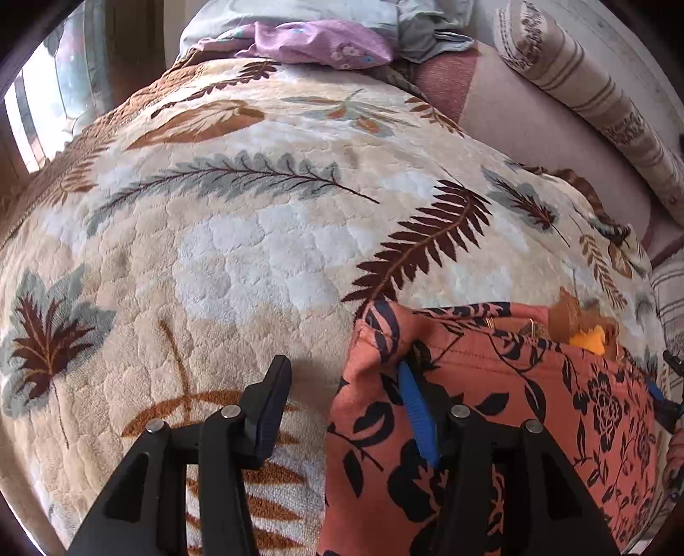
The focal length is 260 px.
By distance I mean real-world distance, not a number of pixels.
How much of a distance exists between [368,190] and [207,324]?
0.16 meters

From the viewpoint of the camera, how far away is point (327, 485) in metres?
0.08

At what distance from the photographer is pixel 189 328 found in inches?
4.77

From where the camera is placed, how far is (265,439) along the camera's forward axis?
0.07m

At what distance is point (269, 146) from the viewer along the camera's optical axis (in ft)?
0.68

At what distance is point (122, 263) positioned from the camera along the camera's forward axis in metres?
0.13

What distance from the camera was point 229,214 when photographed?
164 millimetres

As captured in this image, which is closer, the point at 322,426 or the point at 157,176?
the point at 322,426

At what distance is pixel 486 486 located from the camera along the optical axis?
0.143ft

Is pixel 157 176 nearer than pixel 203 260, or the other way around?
pixel 203 260

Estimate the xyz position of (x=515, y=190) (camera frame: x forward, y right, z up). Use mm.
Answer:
(280, 237, 141)

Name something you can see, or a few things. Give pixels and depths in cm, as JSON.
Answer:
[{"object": "leaf-pattern fleece blanket", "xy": [257, 239], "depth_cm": 15.7}]

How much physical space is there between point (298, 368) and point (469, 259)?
0.499ft

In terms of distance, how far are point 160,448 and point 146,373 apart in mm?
66

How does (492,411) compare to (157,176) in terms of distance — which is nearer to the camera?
(492,411)

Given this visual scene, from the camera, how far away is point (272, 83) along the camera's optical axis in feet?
0.97

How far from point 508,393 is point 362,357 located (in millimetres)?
92

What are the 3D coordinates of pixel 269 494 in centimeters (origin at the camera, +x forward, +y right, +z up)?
(8.9, -3.2, -9.0)
